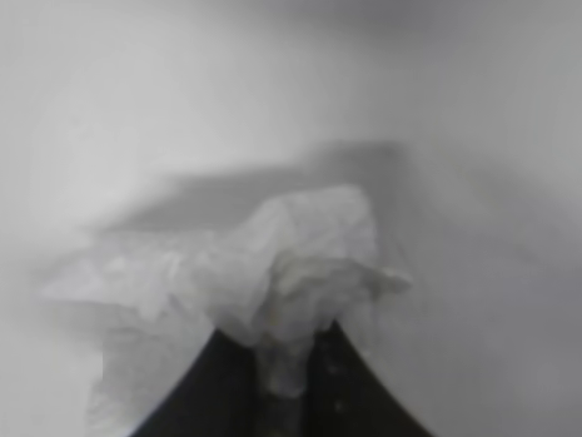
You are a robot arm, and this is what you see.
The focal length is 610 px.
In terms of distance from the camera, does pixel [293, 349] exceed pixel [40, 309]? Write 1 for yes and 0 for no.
0
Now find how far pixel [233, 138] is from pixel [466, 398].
They're about 77 mm apart.
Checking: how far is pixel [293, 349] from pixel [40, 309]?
Roughly 72 mm in a straight line.
